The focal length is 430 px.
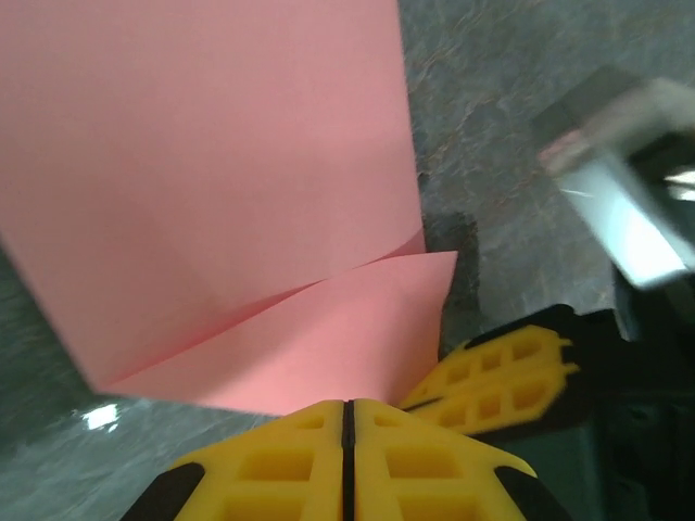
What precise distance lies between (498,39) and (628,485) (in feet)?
0.43

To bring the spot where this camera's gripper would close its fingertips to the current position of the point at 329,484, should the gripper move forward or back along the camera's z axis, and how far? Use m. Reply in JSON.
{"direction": "back", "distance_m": 0.035}

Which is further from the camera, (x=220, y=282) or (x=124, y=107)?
(x=220, y=282)

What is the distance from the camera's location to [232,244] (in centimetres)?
10.3

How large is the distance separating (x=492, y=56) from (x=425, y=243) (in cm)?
6.3

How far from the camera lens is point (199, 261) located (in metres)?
0.10

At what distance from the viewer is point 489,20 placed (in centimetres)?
13.0

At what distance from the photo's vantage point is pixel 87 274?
0.286 feet

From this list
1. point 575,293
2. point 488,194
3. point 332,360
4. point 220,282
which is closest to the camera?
point 220,282

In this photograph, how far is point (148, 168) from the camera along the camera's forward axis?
3.49 inches

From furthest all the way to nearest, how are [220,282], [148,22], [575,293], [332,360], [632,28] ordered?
[575,293] > [632,28] > [332,360] > [220,282] > [148,22]

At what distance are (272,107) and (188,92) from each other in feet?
0.06

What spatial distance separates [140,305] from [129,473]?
4.3 cm

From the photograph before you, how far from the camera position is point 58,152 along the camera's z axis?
0.261ft

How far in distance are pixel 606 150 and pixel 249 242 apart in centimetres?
7.8

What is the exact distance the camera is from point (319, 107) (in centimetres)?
10.6

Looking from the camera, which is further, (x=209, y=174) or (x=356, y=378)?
(x=356, y=378)

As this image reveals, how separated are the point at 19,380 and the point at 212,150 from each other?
6.2 centimetres

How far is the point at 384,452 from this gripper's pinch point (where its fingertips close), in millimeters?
26

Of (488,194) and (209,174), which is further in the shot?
(488,194)

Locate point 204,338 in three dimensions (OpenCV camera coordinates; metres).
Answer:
(-0.034, 0.019, 0.105)

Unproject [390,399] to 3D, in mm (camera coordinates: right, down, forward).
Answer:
(17, 48, 147)

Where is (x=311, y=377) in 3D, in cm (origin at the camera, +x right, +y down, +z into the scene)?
(-0.9, 3.4, 12.6)

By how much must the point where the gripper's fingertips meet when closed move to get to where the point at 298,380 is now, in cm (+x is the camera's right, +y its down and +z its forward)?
(-1.4, 0.0, 3.1)

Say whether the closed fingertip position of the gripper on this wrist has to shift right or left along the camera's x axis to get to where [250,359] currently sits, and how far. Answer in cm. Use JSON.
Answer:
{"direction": "left", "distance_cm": 2.6}

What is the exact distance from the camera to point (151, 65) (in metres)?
0.08

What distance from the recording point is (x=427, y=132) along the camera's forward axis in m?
0.13
